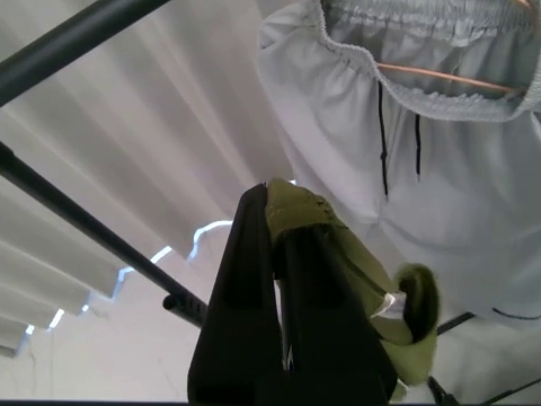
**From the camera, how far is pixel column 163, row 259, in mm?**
~1549 millimeters.

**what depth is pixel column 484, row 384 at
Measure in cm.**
~101.0 centimeters.

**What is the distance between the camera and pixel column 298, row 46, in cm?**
~45.3 centimeters.

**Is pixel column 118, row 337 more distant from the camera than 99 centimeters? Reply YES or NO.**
YES.

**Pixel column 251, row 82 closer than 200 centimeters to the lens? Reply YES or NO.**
YES.

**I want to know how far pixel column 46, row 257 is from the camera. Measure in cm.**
~124.8 centimeters.

